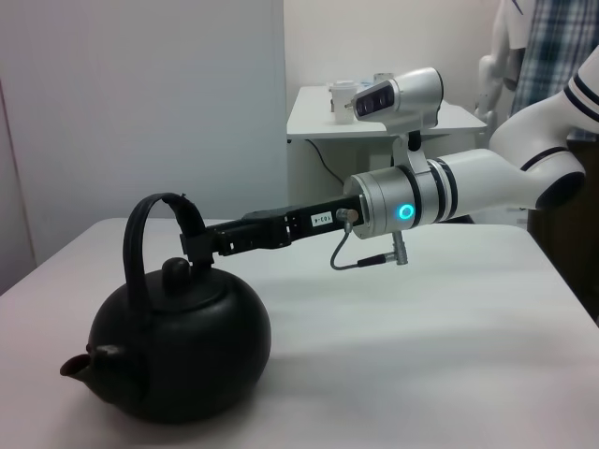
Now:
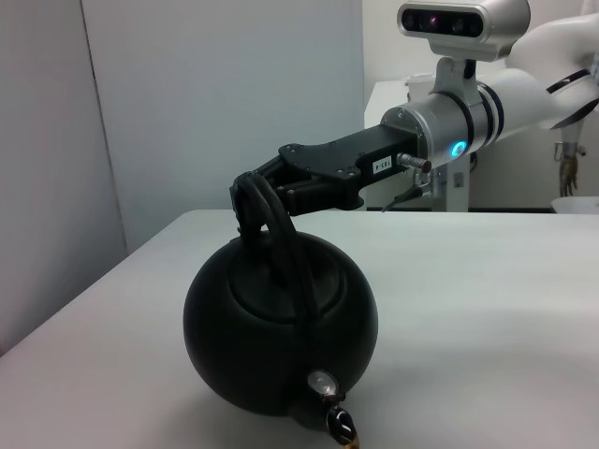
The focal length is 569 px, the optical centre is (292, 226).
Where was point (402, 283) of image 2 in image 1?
[325, 296]
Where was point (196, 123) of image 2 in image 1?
[111, 127]
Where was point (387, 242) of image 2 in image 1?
[310, 252]
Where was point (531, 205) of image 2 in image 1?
hidden
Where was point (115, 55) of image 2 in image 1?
[21, 54]
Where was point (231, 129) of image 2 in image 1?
[149, 134]
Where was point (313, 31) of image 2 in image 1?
[234, 36]
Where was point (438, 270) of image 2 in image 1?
[359, 281]
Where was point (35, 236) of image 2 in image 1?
out of view
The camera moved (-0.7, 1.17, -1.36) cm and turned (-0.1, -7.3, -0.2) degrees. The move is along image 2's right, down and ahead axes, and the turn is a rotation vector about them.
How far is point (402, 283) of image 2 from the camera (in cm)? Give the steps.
Match in image 1: (325, 296)
Lens distortion: small
Corrected for the turn = (325, 296) rotated by (0.1, 7.3, 0.2) degrees = (398, 296)
Shift in y = 296 - 283 = 13 px
Pixels from centre = 296 - 226 = 70 px
Depth = (focal length * move down - pixels from centre * move ahead) / shift = (569 * 1.17 - 70 * (-1.36)) / 13 = (665.73 - (-95.2)) / 13 = 760.93 / 13 = 58.5 cm
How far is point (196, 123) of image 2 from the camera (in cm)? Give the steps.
Match in image 1: (111, 127)
Lens distortion: small
Corrected for the turn = (111, 127) rotated by (0.1, 7.3, 0.2) degrees = (188, 129)
Shift in x = 188 - 196 = -8 px, too small to triangulate
Estimated depth: about 83.5 cm
